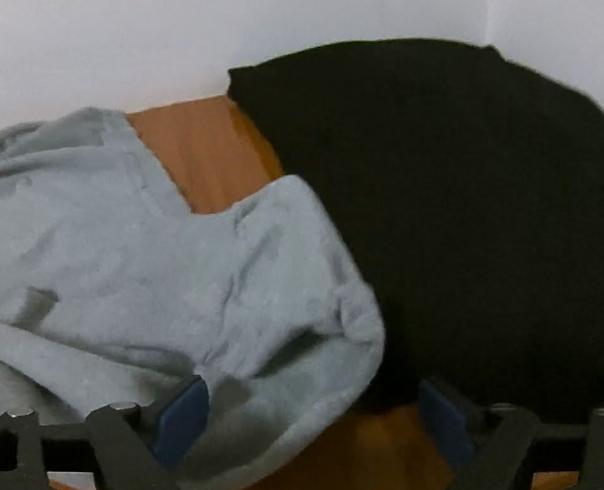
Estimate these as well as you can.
| the spot at pixel (455, 419) z-depth (cm) | 10.0 |
| farther of the spot at pixel (508, 127) and the spot at pixel (415, 177) | spot at pixel (508, 127) |
| the spot at pixel (476, 152) depth (from camera) (cm) | 28.2 |
| the spot at pixel (481, 350) ↔ the spot at pixel (340, 209) distance (cm) | 10.9 |
| farther item, the spot at pixel (481, 350) vs the spot at pixel (340, 209) | spot at pixel (340, 209) |
| Euclidean distance the spot at pixel (508, 127) to the spot at pixel (213, 167) (cm) | 21.1 |
